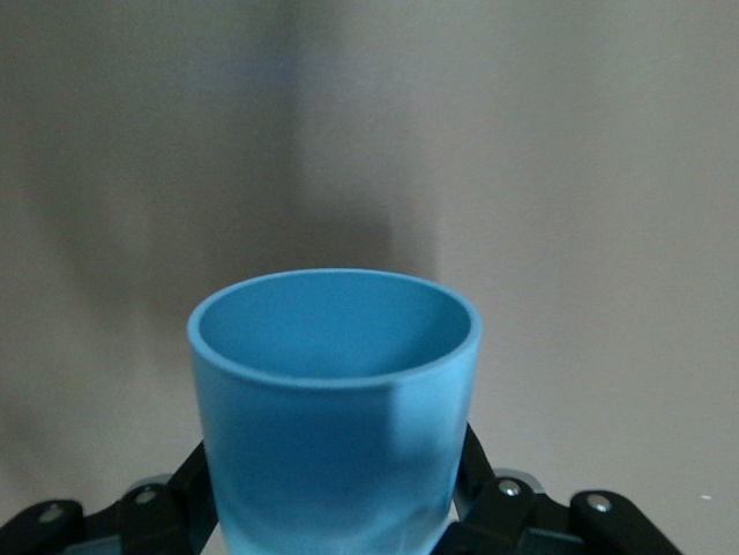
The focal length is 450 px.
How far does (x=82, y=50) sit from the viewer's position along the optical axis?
155 mm

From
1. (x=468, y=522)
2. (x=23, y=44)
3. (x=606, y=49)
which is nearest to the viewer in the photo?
(x=468, y=522)

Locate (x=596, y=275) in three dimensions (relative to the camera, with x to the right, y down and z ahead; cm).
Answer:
(9.8, -0.2, 19.4)

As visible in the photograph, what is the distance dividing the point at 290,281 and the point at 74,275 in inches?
3.21

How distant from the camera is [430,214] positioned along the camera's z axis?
0.588 ft

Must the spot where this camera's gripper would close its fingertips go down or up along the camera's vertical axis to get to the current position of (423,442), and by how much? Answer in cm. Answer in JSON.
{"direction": "up", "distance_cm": 2.1}

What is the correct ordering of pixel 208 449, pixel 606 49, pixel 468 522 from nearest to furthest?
pixel 468 522, pixel 208 449, pixel 606 49

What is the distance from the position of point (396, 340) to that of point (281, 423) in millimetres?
69

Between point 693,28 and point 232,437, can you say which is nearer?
point 232,437

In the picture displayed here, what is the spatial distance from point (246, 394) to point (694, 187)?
0.684 feet

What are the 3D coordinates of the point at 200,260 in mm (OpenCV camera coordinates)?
(-65, -7, 168)

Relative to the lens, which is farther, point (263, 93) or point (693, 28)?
point (693, 28)

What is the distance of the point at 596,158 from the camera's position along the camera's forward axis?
188 millimetres

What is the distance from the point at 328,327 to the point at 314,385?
67 mm

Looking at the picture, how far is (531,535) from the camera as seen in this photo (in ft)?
0.314

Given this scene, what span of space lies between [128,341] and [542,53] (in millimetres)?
197

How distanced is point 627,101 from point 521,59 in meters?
0.050

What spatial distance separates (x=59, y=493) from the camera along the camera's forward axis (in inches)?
6.65

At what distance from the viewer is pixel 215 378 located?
0.100 metres

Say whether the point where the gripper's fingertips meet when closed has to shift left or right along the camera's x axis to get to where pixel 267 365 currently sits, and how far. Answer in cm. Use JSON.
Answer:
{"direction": "left", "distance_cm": 2.4}

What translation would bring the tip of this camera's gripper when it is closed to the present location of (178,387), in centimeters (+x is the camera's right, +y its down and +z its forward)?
(-6.4, -1.8, 0.8)

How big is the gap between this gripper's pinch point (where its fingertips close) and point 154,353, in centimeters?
7.9

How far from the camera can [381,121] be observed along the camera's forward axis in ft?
0.566

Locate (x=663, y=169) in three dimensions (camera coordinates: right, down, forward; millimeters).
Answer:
(127, -48, 193)

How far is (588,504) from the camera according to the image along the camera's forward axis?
102 millimetres

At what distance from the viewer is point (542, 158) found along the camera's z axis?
184 mm
